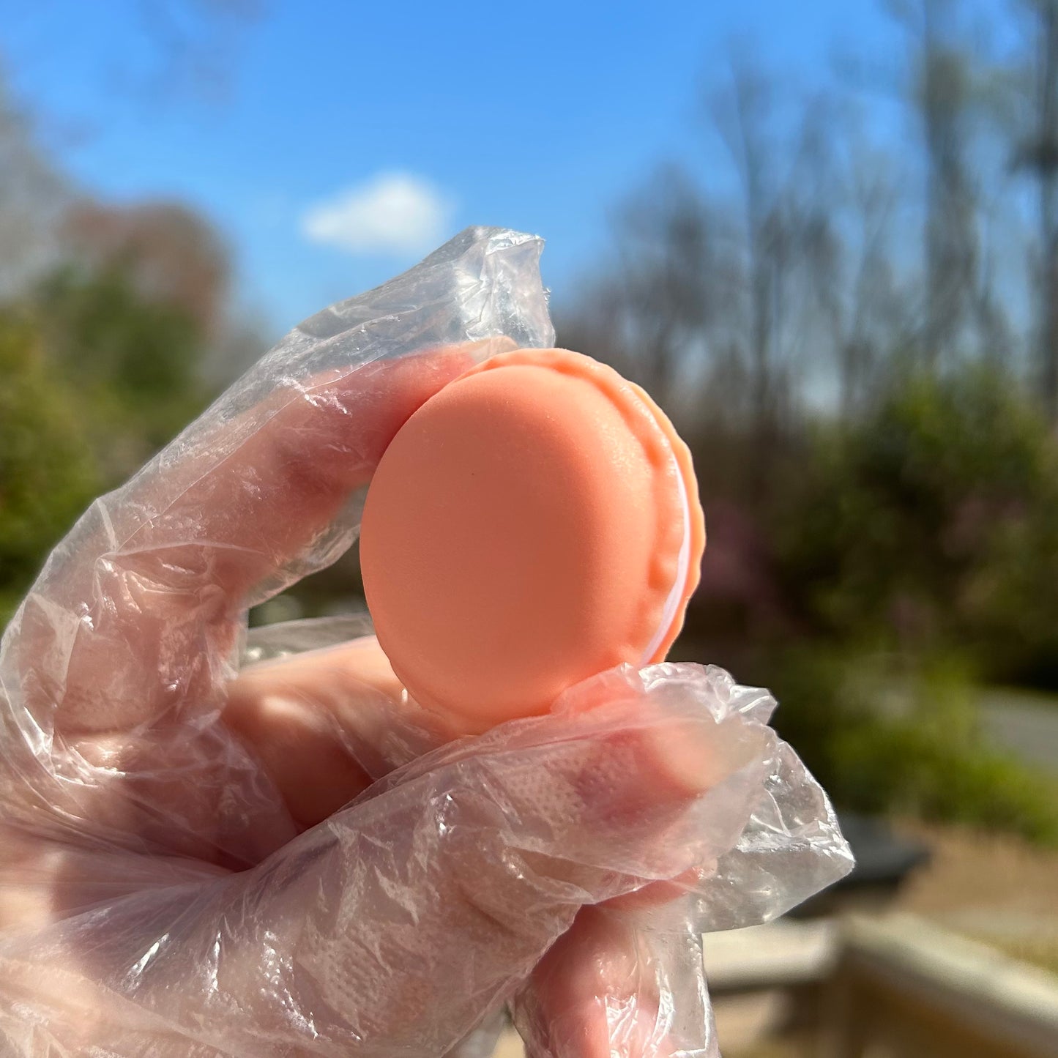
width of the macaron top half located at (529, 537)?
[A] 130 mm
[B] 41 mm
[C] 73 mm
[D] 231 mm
B
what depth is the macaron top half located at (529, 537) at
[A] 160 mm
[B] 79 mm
A
